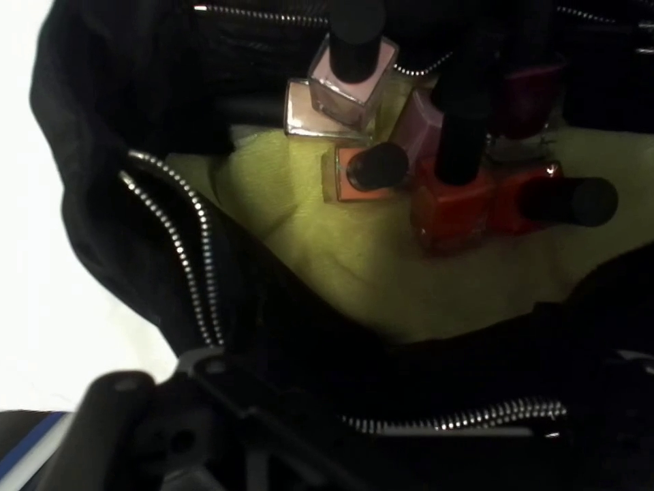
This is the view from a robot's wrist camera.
- Tell me the distance from the viewpoint to point 407,275.
- 250 millimetres
- Verify: point 25,226 has smaller depth from the camera than point 428,67.
- No
- Report the depth value at point 284,153.
- 251 millimetres
- How far back from the lens is point 29,149?
- 309 millimetres
